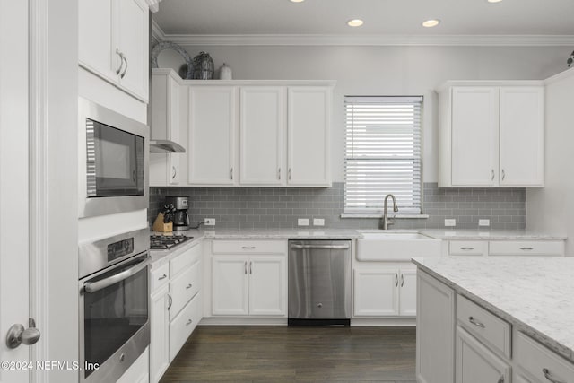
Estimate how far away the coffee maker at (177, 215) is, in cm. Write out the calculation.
Edge pixels: (177, 195), (177, 230)
Actual size ~ 35.9 cm
Size in the image = 230 - 195 = 35 px
Focal length ~ 370 px
Distance = focal length * actual size / size in the image = 370 * 35.9 / 35 = 379.5 cm
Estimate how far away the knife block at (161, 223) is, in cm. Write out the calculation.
Edge pixels: (152, 225), (173, 225)
Actual size ~ 20.3 cm
Size in the image = 173 - 152 = 21 px
Distance = focal length * actual size / size in the image = 370 * 20.3 / 21 = 357.7 cm
